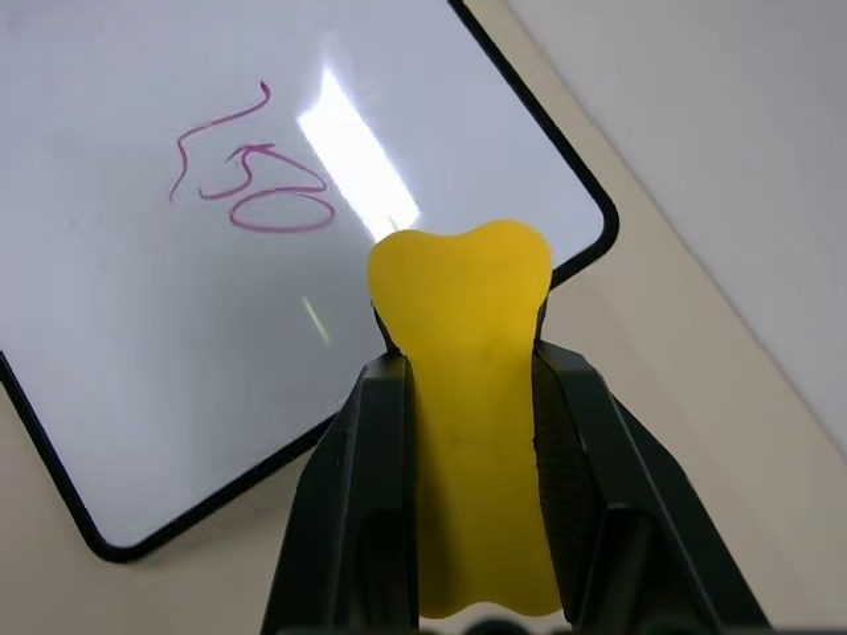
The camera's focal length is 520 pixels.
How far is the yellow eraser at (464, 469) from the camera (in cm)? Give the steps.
Actual span ≈ 6.4 cm
Endpoints: (458, 234), (468, 604)
Span in the image = √((468 - 458)² + (604 - 234)²) = 370 px
Depth = focal length × actual span / span in the image = 520 × 6.4 / 370 = 9.0 cm
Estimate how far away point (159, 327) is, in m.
0.17
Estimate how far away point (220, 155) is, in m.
0.18
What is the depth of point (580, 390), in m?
0.07
